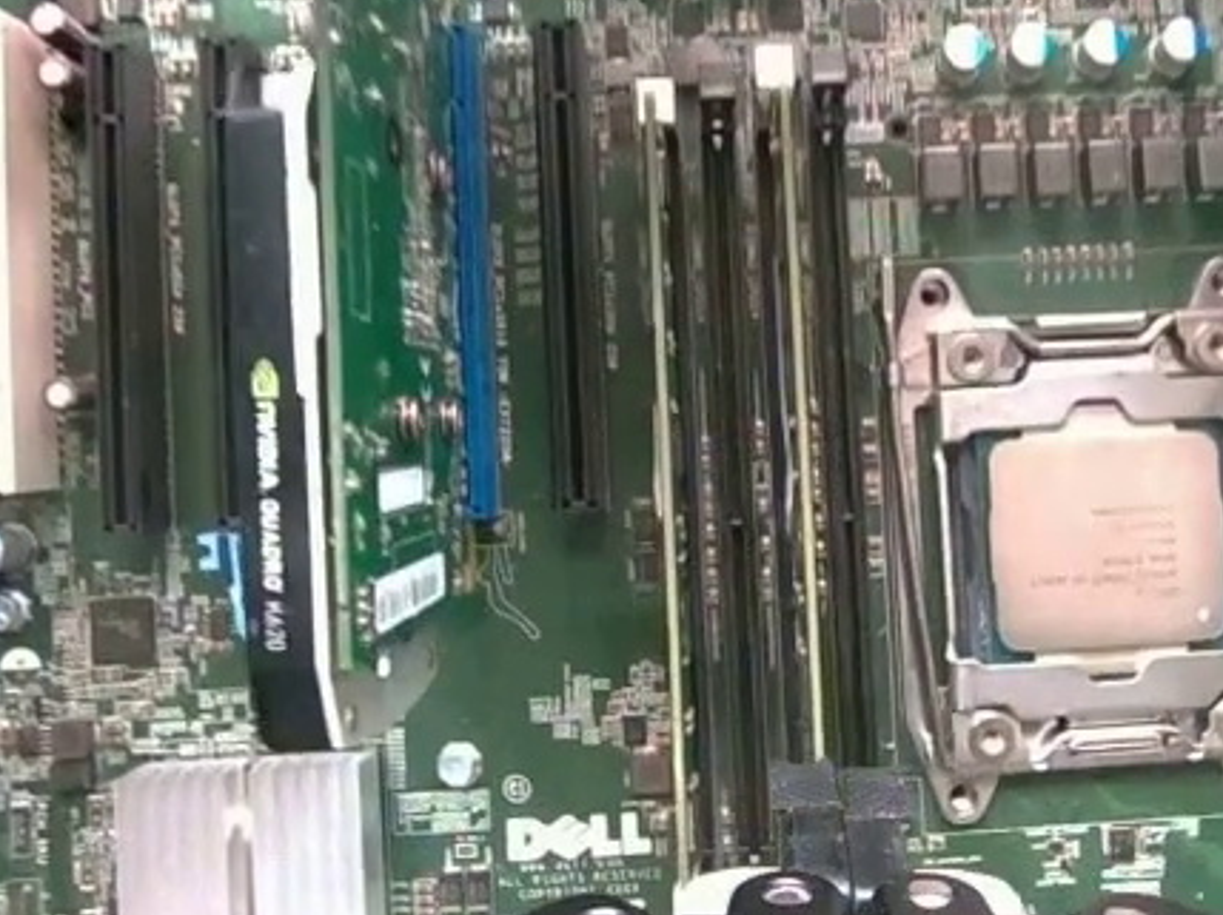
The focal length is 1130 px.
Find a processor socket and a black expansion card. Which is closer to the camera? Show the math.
Processor socket: pixel (1104, 540), depth ≈ 20.6 cm
Black expansion card: pixel (269, 423), depth ≈ 14.2 cm
Compare the depths: 14.2 < 20.6
Closer: black expansion card
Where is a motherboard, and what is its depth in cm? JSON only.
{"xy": [597, 739], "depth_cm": 21.0}
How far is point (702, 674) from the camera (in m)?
0.21
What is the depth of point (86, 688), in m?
0.21
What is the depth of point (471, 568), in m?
0.20
